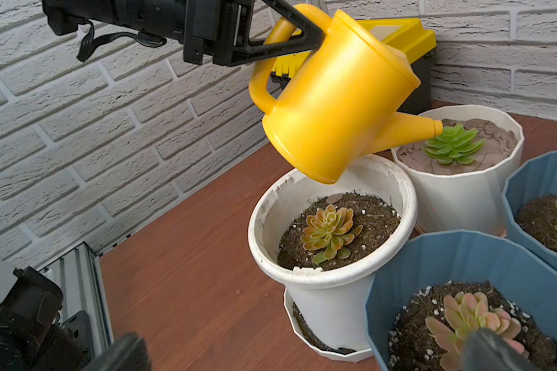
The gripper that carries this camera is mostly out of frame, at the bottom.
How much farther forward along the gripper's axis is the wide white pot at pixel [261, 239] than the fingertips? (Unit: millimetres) That'd be 204mm.
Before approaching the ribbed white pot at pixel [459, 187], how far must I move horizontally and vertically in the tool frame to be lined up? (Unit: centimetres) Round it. Shift 15cm to the right and 9cm down.
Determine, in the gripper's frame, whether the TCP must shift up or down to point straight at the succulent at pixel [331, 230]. The gripper should go down.
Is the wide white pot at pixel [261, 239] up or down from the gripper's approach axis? The gripper should go down.
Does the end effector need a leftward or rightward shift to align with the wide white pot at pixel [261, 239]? Left, I think.
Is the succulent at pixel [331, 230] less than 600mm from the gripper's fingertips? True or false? true
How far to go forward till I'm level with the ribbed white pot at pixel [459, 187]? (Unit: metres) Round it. Around 0.23m to go.
